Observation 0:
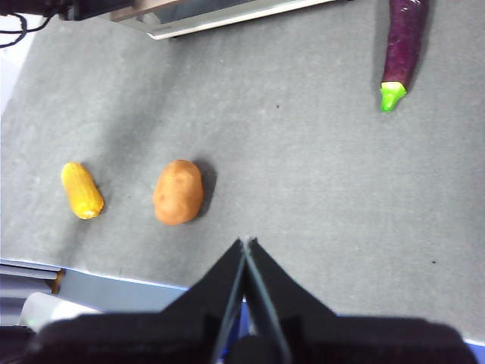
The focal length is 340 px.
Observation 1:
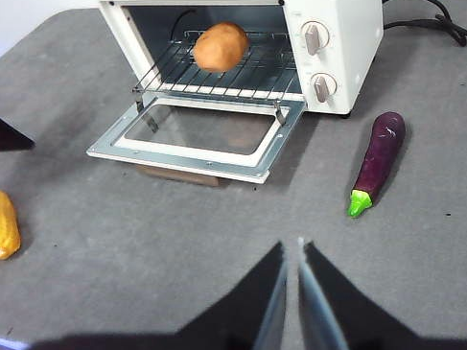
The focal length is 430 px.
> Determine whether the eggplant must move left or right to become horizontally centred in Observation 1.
Left
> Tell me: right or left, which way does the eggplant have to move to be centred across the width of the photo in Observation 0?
Left
